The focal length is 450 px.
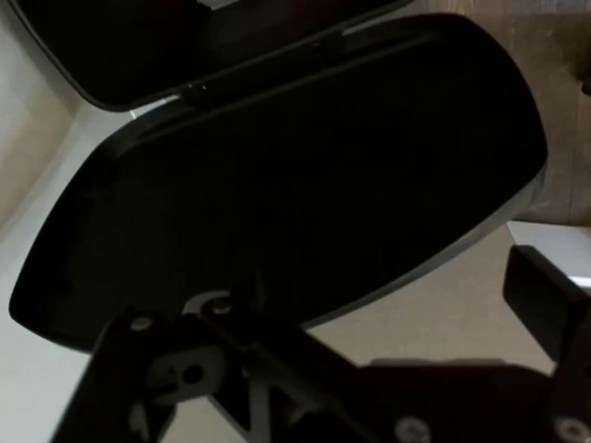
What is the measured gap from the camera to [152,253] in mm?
362

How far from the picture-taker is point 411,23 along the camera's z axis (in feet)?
1.36

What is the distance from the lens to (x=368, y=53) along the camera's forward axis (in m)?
0.43

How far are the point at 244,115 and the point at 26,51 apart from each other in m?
0.28

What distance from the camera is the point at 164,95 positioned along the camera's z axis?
0.48 meters

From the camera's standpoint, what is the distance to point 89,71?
0.52 metres

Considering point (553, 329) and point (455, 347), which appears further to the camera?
point (455, 347)

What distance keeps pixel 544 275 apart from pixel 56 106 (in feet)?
1.92

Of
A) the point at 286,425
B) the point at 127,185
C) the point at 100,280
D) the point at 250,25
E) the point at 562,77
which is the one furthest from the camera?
the point at 562,77

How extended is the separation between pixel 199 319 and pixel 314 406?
0.04 meters

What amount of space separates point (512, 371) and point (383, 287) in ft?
0.49

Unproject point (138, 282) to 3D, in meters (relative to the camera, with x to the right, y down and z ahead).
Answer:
(-0.118, 0.046, 0.343)

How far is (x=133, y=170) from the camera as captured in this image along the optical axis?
46.6cm

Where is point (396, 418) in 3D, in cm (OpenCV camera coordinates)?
(1.6, 3.1, 7.1)

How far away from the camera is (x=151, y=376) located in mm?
96

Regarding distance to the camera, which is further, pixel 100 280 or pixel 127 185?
pixel 127 185

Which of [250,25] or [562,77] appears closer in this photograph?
[250,25]

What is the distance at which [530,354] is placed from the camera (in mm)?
524

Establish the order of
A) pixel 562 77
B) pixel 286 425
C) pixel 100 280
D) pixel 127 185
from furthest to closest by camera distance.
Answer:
pixel 562 77 → pixel 127 185 → pixel 100 280 → pixel 286 425

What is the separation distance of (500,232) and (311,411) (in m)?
0.68

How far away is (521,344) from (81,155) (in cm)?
60.0

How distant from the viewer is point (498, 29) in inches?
38.03

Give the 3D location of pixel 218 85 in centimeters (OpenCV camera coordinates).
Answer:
(-8.0, -14.2, 47.3)
